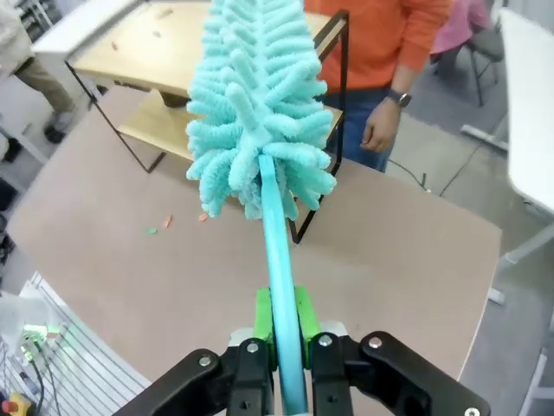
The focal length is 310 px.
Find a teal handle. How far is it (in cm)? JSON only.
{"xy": [281, 283], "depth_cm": 13.1}
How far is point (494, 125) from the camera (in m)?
1.69
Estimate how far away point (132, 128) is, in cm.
55.3
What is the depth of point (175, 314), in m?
0.55
